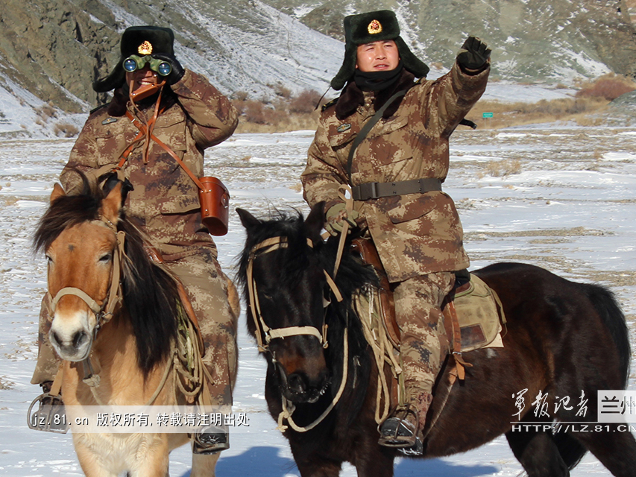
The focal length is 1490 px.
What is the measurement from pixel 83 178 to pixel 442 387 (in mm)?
2375

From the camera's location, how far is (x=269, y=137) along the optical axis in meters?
57.5

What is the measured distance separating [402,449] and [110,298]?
1788 millimetres

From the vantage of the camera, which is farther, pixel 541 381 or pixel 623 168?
pixel 623 168

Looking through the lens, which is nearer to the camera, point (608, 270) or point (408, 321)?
point (408, 321)

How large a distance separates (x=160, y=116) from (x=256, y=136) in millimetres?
49690

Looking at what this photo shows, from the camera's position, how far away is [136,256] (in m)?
7.12

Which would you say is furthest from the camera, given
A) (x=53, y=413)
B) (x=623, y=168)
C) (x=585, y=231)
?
(x=623, y=168)

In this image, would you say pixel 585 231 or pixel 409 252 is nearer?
pixel 409 252

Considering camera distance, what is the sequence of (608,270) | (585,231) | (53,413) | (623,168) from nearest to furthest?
(53,413)
(608,270)
(585,231)
(623,168)

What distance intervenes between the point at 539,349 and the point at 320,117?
1.91 meters

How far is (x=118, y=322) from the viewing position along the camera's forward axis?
23.4ft

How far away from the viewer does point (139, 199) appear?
342 inches

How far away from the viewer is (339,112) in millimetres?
8499

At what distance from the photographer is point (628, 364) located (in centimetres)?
956

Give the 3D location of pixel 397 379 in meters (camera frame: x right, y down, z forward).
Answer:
(0.42, 0.75, 7.85)

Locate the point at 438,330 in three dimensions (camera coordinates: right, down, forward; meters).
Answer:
(0.63, 0.48, 7.80)

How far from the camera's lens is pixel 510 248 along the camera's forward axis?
25.3 m

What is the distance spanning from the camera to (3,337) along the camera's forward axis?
16.0 m

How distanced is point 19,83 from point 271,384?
66.0 meters

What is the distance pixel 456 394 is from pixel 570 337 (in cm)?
94

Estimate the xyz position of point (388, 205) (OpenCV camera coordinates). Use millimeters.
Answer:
(388, -184, 8224)

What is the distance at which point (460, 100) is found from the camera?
7.80m
